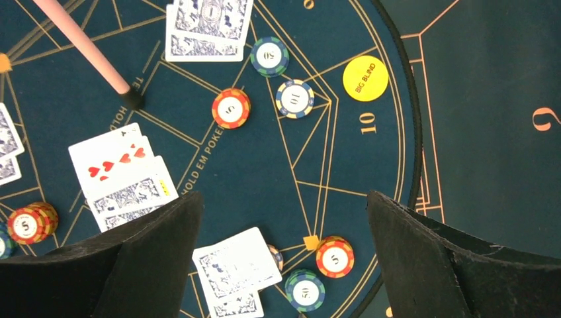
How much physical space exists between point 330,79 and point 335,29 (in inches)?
2.17

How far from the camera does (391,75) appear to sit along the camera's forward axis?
0.310 meters

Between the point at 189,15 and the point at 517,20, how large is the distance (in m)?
0.356

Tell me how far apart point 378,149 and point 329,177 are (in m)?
0.061

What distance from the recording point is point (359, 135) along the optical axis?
31.4 cm

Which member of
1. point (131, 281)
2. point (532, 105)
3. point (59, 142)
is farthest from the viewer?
point (59, 142)

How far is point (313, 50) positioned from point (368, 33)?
6.3cm

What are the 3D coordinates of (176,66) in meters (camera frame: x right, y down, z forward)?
(-0.122, -0.108, 0.322)

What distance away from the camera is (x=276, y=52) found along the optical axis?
1.002 feet

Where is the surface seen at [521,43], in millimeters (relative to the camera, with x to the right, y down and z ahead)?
(252, -128, 304)

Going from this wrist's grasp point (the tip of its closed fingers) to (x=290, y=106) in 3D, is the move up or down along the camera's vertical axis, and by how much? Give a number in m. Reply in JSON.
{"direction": "up", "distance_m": 0.084}

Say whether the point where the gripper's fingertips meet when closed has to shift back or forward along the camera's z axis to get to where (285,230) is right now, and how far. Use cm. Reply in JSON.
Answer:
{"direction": "forward", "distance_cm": 17.2}

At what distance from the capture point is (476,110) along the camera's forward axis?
12.11 inches

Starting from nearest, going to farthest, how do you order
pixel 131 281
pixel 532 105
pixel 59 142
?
pixel 131 281 → pixel 532 105 → pixel 59 142

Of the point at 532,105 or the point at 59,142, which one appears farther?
the point at 59,142

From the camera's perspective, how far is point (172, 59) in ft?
1.055

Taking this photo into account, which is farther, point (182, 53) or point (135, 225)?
point (182, 53)

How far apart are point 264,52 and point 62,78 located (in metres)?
0.238

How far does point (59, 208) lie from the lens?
33.2 cm

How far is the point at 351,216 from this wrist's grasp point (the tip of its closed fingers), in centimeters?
18.7

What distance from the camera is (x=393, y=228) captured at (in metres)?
0.113

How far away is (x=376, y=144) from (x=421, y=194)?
0.074m

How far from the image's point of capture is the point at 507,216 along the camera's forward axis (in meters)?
0.308

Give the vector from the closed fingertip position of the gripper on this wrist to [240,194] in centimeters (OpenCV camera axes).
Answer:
(-4.9, 0.9, 17.3)

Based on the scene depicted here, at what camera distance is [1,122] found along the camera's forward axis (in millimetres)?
332

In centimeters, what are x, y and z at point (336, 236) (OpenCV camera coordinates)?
(5.5, 8.1, 31.5)

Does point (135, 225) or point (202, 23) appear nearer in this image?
point (135, 225)
